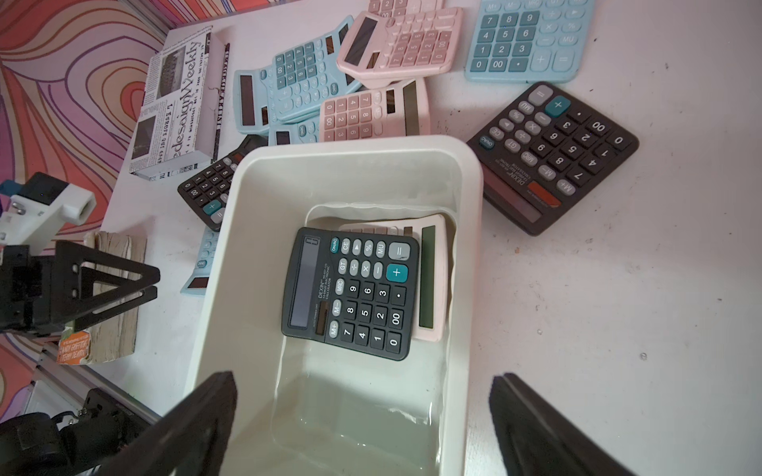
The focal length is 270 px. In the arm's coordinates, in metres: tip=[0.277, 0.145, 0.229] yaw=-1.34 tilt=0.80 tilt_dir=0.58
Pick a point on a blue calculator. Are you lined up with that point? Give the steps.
Blue calculator: at (530, 35)
Where the gripper would land if lowered vertically: (431, 344)
Error right in the image ≈ 0.129 m
Error up in the image ≈ 0.319 m
Image right, in the arm's axes = (cos(yaw), sin(yaw)) = (cos(-1.34), sin(-1.34)) = (0.229, -0.973)
Image up, in the arm's axes = (-sin(yaw), cos(yaw)) = (0.973, 0.229)
Move = error right × image right + error up × image up = 0.129 × (0.229, -0.973) + 0.319 × (0.973, 0.229) = (0.340, -0.052) m
Target = tip + move = (0.277, 0.145) + (0.340, -0.052) = (0.617, 0.093) m
Distance to move = √(0.340² + (-0.052)²) = 0.344 m
Lined up (within 0.02 m)? 0.344 ≥ 0.02, so no
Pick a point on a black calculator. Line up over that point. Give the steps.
Black calculator: at (353, 273)
Where the gripper would land if lowered vertically: (431, 344)
Error right in the image ≈ -0.079 m
Error up in the image ≈ 0.067 m
Image right, in the arm's axes = (cos(yaw), sin(yaw)) = (cos(-1.34), sin(-1.34)) = (0.229, -0.973)
Image up, in the arm's axes = (-sin(yaw), cos(yaw)) = (0.973, 0.229)
Move = error right × image right + error up × image up = -0.079 × (0.229, -0.973) + 0.067 × (0.973, 0.229) = (0.047, 0.092) m
Target = tip + move = (0.277, 0.145) + (0.047, 0.092) = (0.324, 0.237) m
Distance to move = √(0.047² + 0.092²) = 0.103 m
Lined up before the move (within 0.02 m)? 0.103 ≥ 0.02, so no
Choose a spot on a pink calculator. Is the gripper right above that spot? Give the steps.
Pink calculator: at (403, 47)
Where the gripper would land if lowered vertically: (431, 344)
Error right in the image ≈ -0.015 m
Error up in the image ≈ 0.332 m
Image right, in the arm's axes = (cos(yaw), sin(yaw)) = (cos(-1.34), sin(-1.34)) = (0.229, -0.973)
Image up, in the arm's axes = (-sin(yaw), cos(yaw)) = (0.973, 0.229)
Move = error right × image right + error up × image up = -0.015 × (0.229, -0.973) + 0.332 × (0.973, 0.229) = (0.320, 0.091) m
Target = tip + move = (0.277, 0.145) + (0.320, 0.091) = (0.597, 0.236) m
Distance to move = √(0.320² + 0.091²) = 0.333 m
Lined up (within 0.02 m)? 0.333 ≥ 0.02, so no
